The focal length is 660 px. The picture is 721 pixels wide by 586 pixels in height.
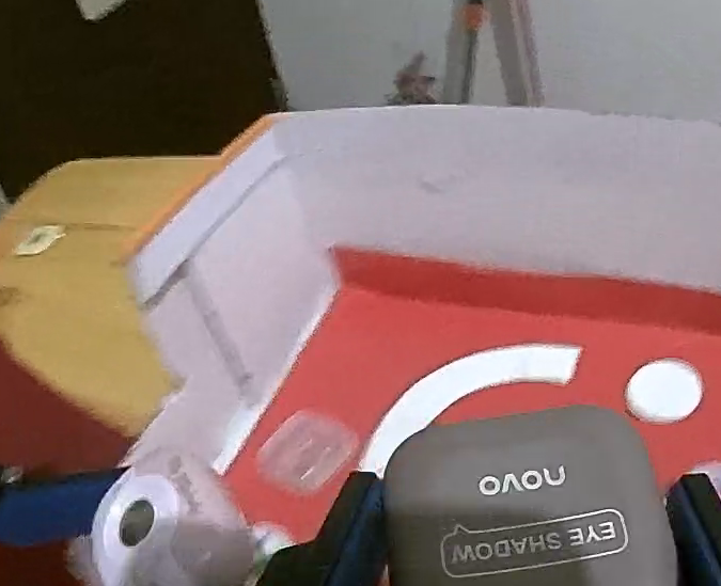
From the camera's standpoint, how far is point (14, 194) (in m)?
1.14

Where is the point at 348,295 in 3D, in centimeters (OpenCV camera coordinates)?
(-0.6, 0.1, 35.8)

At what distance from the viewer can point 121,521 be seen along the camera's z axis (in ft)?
0.53

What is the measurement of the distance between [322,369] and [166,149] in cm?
128.0

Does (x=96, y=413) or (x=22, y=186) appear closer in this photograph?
(x=96, y=413)

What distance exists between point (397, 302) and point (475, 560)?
25.1cm

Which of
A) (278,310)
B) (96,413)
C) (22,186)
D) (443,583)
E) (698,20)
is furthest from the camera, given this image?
(22,186)

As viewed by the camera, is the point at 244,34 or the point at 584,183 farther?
the point at 244,34

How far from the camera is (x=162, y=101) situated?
1434 millimetres

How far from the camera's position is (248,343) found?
12.36 inches

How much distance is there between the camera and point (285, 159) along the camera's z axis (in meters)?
0.32

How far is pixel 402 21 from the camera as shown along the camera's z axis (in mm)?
1421

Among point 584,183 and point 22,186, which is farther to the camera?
point 22,186

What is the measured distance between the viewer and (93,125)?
1.28 metres

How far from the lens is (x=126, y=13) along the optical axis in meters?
1.28

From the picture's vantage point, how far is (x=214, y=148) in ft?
5.25

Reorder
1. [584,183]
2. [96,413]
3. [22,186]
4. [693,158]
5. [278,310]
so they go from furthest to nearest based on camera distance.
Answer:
[22,186]
[96,413]
[278,310]
[584,183]
[693,158]

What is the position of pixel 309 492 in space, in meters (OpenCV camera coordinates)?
(-0.024, 0.083, 0.271)

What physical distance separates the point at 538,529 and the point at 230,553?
85 millimetres

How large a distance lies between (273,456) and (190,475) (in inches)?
4.67

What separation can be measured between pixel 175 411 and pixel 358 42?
4.631 feet

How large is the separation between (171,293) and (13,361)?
230 millimetres

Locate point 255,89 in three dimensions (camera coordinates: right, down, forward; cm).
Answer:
(-29.4, -53.3, 168.4)
